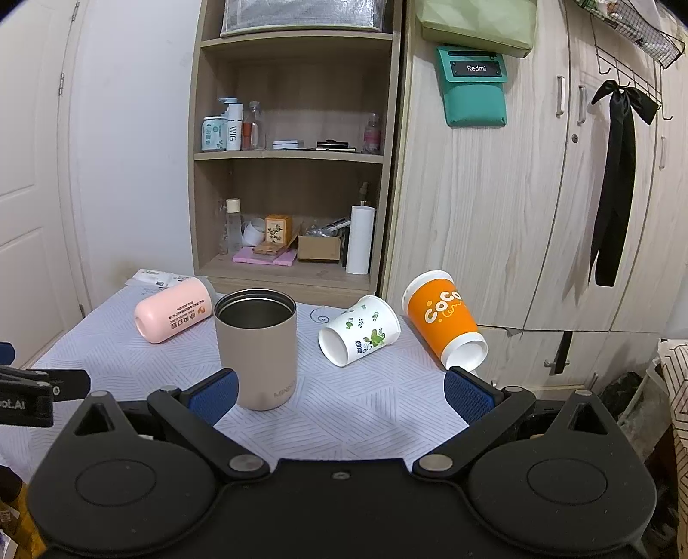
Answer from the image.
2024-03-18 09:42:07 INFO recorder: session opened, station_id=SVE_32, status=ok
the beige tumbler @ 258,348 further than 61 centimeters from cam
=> no
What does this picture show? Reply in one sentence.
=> A black robot gripper faces a cloth-covered table holding a few cups and a pink bottle-like container, with shelves and pale wooden cupboards behind.
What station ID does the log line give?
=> The station ID is SVE_32.
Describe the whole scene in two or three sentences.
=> A table with a pale patterned cloth holds an upright taupe tumbler, a pink container on its side, a white cup with a green leaf print lying over, and a tilted orange and white cup. Behind it are open shelves with bottles, small boxes and a white roll, beside light wooden cupboards with bags and a black ribbon hanging on them. Black gripper parts with dark blue pads fill the bottom of the view.
